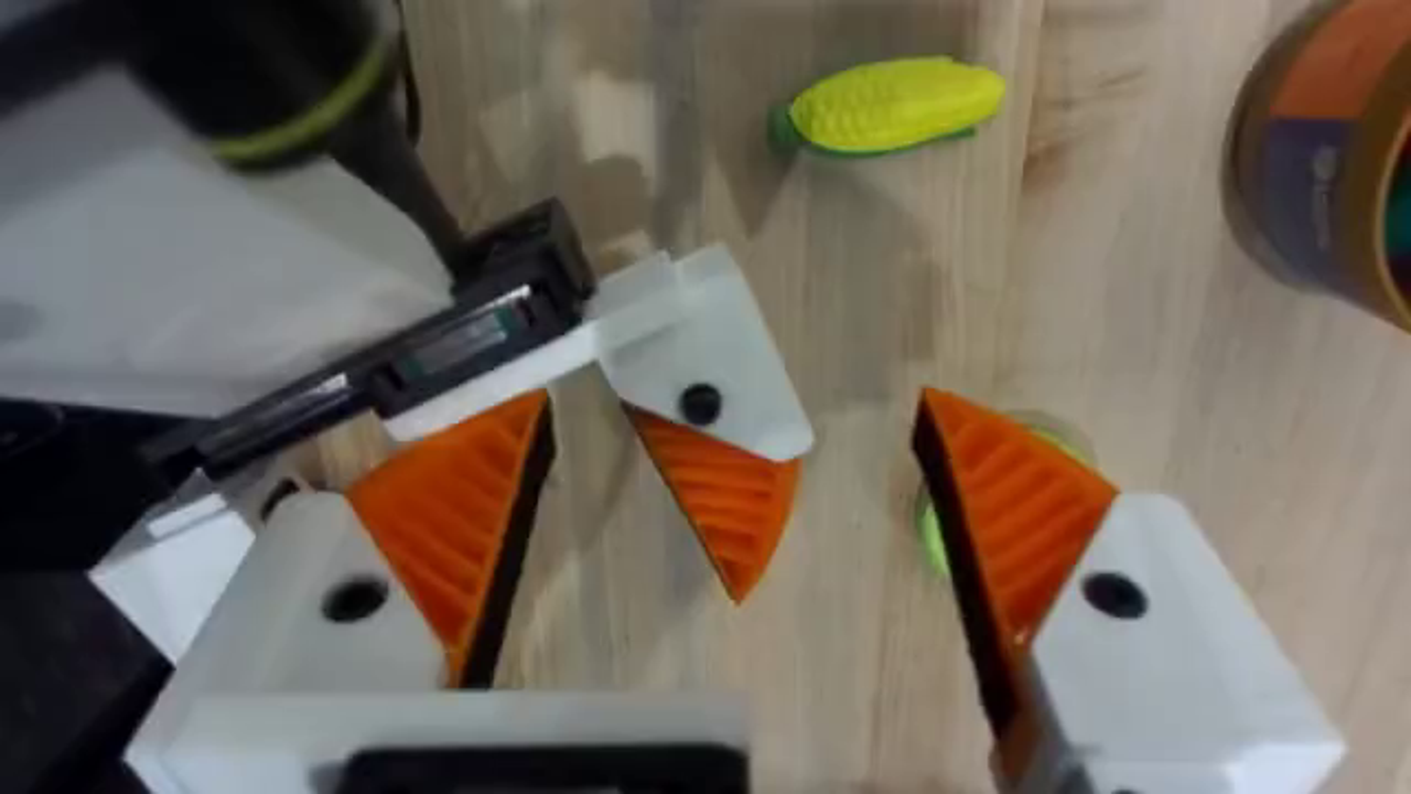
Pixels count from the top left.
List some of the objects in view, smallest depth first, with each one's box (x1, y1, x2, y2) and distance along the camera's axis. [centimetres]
- brown cylindrical container: [1232, 0, 1411, 331], 27.6 cm
- yellow toy corn: [769, 57, 1005, 157], 30.2 cm

